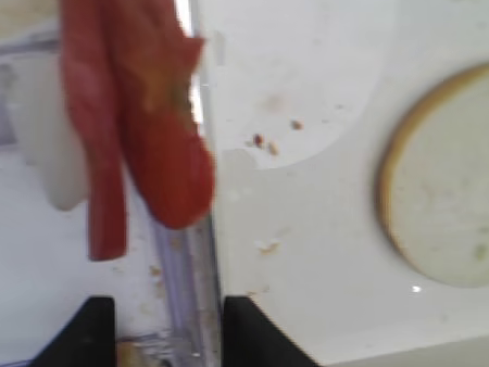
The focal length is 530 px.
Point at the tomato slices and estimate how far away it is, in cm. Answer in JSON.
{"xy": [138, 108], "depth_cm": 14.8}
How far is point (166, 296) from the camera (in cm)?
23.4
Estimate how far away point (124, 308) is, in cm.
23.4
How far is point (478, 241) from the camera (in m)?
0.227
